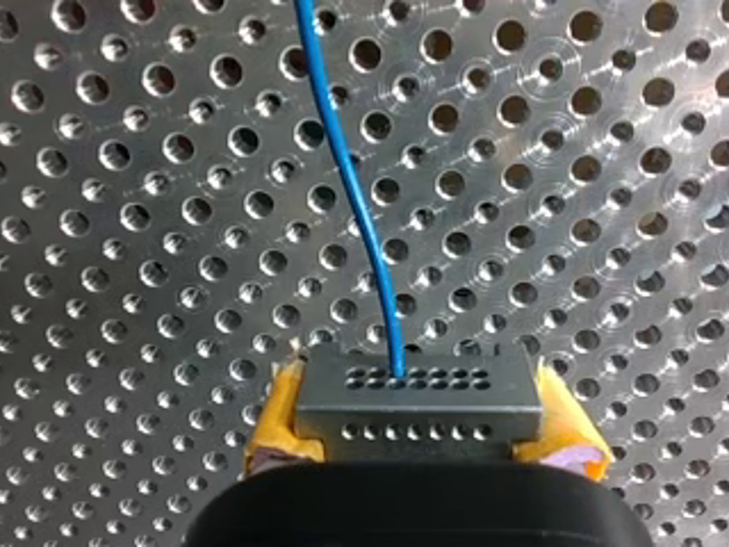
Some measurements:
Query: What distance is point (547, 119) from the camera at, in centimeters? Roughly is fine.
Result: 20
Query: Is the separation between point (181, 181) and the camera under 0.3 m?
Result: yes
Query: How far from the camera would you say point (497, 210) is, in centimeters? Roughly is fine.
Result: 21
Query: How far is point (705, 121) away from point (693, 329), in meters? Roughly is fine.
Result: 0.07
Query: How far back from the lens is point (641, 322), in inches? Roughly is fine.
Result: 9
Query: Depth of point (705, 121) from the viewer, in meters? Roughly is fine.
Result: 0.19
